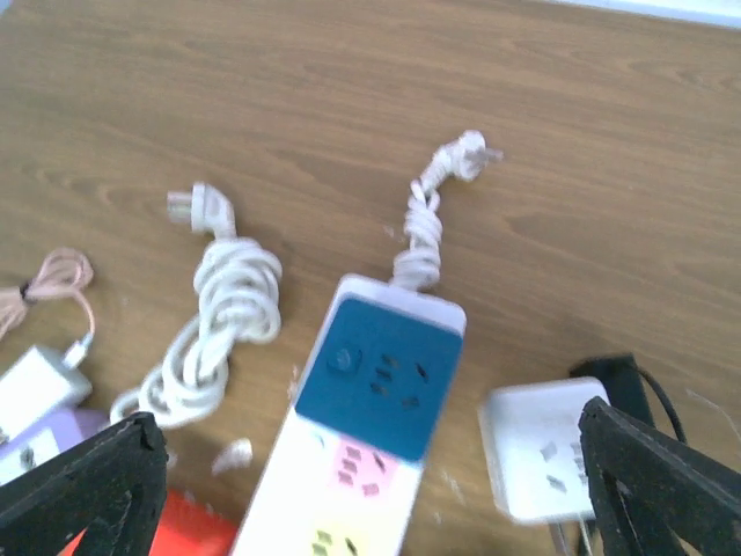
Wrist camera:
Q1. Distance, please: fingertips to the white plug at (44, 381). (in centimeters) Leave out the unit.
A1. 27.0

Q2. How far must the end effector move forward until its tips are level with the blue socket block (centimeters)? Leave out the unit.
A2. 8.3

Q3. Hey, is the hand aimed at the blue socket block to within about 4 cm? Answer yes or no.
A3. no

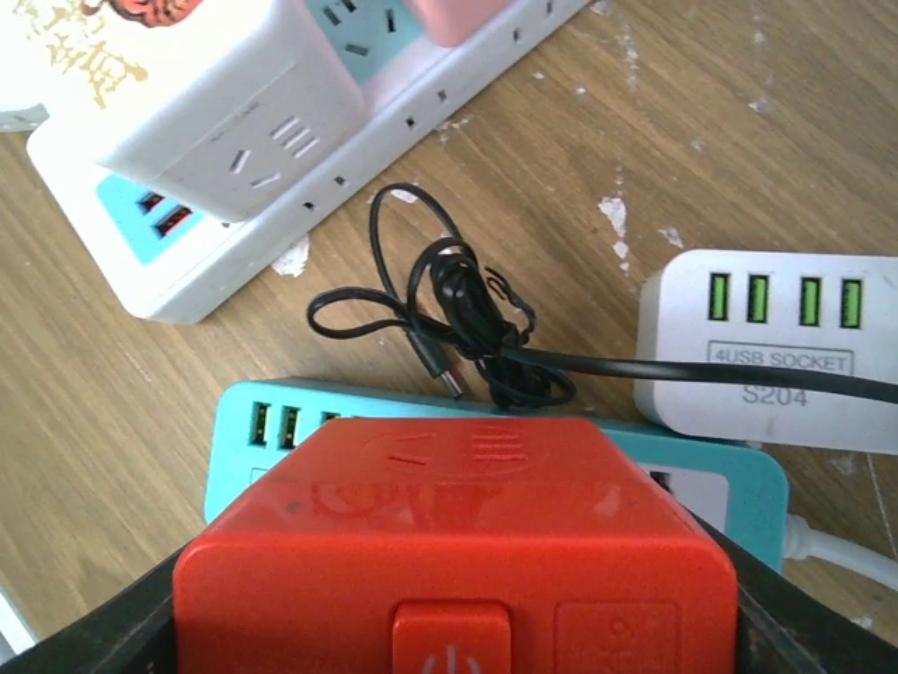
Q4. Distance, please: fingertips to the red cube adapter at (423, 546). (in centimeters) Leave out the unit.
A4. 4.1

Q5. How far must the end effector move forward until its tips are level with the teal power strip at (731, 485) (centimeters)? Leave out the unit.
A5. 3.7

